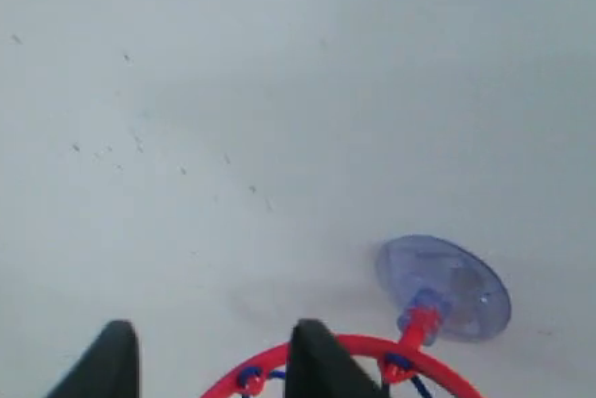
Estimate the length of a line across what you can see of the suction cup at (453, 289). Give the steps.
Physical span ≈ 4.0 cm
Edges: (376, 273), (509, 302)
Span in the image = √((509 − 376)² + (302 − 273)²) = 136 px
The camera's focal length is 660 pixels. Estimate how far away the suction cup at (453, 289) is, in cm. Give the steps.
Depth = focal length × physical span ÷ span in the image = 660 × 4.0 ÷ 136 = 19.4 cm
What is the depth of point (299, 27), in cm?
18.0
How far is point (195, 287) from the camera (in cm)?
29.2
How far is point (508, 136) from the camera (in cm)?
16.3
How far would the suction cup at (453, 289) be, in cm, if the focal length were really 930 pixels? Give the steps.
Depth = focal length × physical span ÷ span in the image = 930 × 4.0 ÷ 136 = 27.4 cm
